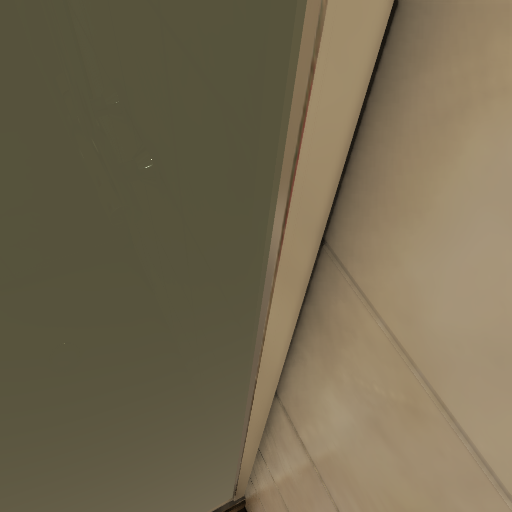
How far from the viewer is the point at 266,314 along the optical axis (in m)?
0.276

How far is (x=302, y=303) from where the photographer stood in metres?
0.291

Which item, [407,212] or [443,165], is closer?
[443,165]

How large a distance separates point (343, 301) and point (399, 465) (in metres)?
0.097

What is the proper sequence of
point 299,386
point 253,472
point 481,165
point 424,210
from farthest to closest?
point 253,472 → point 299,386 → point 424,210 → point 481,165

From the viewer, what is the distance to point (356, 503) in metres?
0.332

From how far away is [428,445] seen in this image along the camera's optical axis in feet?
0.685

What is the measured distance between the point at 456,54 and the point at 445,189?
0.040m

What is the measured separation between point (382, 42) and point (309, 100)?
0.098 feet

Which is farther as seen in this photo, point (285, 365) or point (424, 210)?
point (285, 365)

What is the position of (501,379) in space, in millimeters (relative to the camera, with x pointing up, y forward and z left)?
(-42, 150, -83)

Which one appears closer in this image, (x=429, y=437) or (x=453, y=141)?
(x=453, y=141)

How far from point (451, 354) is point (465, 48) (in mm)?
108

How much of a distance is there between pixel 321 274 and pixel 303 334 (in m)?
0.074

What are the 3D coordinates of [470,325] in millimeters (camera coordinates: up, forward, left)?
(-24, 155, -75)

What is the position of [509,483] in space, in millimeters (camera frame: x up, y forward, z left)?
(-85, 165, -94)

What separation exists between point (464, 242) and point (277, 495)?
60.2cm

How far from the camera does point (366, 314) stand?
0.219 m

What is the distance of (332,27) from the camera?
0.130 metres

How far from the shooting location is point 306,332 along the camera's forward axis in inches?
11.93

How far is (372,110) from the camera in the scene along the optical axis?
6.40 inches

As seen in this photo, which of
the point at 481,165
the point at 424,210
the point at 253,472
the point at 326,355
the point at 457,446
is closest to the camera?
the point at 481,165

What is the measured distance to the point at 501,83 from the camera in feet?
0.373
